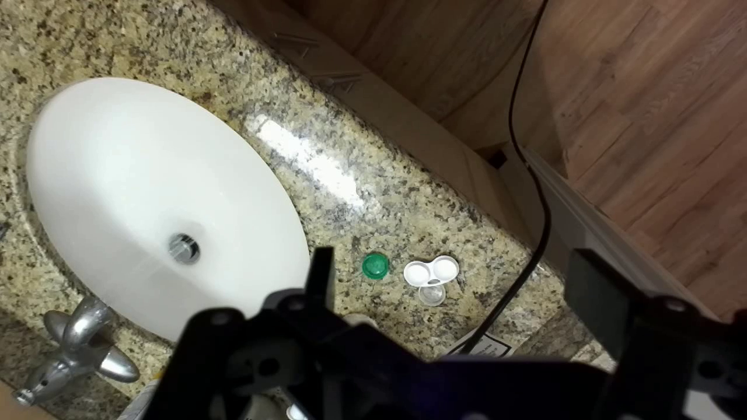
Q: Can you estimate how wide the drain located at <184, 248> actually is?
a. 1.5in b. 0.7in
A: a.
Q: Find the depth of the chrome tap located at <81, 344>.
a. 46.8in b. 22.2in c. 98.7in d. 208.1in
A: b.
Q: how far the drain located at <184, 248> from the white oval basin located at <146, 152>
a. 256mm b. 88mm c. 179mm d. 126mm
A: d.
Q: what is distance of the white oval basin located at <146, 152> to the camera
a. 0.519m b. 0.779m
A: a.
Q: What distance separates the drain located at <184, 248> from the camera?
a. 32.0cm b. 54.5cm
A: b.
